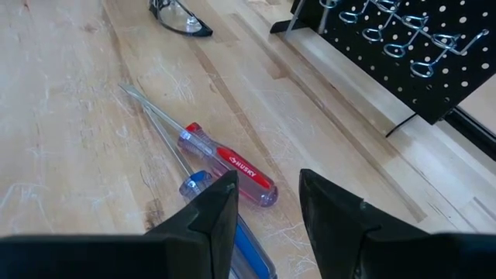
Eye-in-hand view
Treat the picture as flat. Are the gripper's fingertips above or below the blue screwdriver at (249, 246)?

The gripper's fingertips appear above the blue screwdriver at (249, 246) in the picture.

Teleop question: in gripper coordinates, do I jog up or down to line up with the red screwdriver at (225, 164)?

For pointing at the red screwdriver at (225, 164), the required vertical shift in the gripper's frame is down.

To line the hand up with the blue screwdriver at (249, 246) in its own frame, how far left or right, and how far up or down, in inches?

Shift 0.3 inches to the left and 3.7 inches down.

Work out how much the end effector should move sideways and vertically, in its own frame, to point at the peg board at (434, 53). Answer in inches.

The alignment correction needed for the peg board at (434, 53) in the tool frame is 8.6 inches to the right and 1.8 inches up.

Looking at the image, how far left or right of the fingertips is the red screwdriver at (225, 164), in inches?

It comes to 1.2 inches to the left.

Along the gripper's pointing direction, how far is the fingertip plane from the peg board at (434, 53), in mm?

225 millimetres ahead.

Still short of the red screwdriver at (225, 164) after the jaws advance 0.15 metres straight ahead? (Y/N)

N

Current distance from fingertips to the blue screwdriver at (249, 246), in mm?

Looks like 112 millimetres.

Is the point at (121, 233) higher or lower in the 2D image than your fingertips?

The point at (121, 233) is lower in the 2D image.

